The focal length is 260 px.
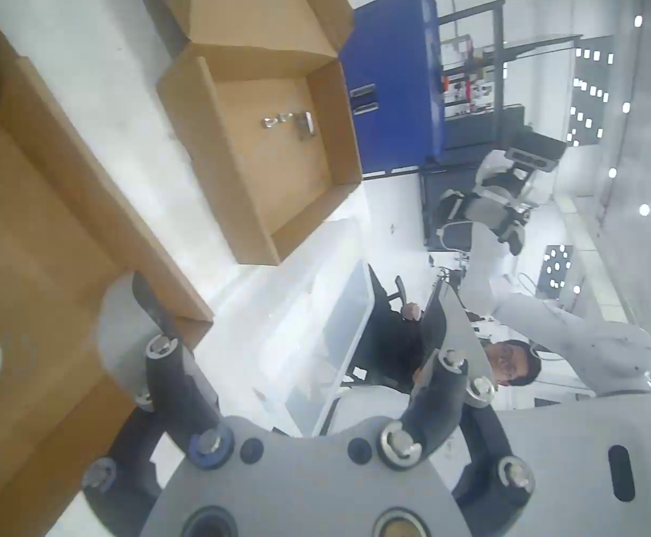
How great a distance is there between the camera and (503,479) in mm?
67

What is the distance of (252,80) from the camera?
0.337 meters

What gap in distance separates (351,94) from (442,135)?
0.499 meters

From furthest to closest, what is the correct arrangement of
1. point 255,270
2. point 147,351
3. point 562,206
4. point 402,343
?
point 562,206
point 402,343
point 255,270
point 147,351

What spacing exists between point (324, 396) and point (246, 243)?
0.249 metres

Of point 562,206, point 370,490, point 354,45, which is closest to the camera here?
point 370,490

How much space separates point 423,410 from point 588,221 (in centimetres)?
806.7

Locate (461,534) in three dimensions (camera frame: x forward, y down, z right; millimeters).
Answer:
(47, 53, 27)

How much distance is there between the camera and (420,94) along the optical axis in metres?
1.015

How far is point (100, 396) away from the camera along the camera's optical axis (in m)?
0.182

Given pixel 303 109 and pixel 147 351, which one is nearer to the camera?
pixel 147 351

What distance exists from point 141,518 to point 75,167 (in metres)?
0.192

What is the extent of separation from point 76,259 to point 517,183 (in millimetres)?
577

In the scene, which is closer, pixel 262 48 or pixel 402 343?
pixel 262 48

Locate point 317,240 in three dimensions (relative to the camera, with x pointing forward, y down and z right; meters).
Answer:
(0.378, -0.042, -0.011)

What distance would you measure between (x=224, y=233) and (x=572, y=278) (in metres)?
7.685

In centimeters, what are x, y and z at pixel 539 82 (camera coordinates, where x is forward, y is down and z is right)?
(461.8, -345.0, 397.4)

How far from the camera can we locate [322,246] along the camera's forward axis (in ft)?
1.151

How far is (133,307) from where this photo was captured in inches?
3.45

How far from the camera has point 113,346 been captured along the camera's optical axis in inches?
3.20

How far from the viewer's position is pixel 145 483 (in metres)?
0.067

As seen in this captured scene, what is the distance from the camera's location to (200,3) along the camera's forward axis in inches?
8.14
